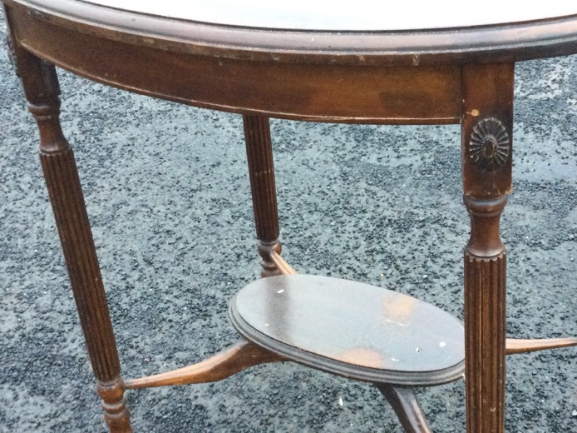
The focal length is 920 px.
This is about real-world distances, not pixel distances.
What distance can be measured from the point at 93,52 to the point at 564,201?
1.64m

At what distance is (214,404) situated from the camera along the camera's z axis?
1864 millimetres

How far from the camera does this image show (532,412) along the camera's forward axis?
1.76 metres

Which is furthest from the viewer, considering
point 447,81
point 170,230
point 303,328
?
point 170,230

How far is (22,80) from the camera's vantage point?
4.47 feet

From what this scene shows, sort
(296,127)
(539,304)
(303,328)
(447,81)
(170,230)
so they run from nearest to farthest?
(447,81) < (303,328) < (539,304) < (170,230) < (296,127)

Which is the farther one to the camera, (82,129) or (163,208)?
(82,129)

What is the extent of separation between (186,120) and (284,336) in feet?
5.42

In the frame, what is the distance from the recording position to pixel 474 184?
100cm

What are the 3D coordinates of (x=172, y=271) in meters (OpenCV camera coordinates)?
(-0.29, 0.14, 2.32)

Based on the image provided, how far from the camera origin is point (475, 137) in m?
0.96

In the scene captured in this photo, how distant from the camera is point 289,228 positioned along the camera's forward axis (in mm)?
2466

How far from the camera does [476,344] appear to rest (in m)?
1.10

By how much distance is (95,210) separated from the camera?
2.63 m

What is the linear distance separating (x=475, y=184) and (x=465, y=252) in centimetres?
12

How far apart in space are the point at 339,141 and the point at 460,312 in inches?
38.5

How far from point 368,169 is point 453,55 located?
183 centimetres

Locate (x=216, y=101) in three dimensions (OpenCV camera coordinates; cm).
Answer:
(-8, -13, 104)

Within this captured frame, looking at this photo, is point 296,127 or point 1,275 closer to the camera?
point 1,275

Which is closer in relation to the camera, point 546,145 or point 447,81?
point 447,81

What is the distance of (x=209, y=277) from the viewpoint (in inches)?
90.1

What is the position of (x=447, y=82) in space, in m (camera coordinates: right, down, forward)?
(0.16, -0.14, 0.94)

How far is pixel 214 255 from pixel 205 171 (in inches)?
18.6
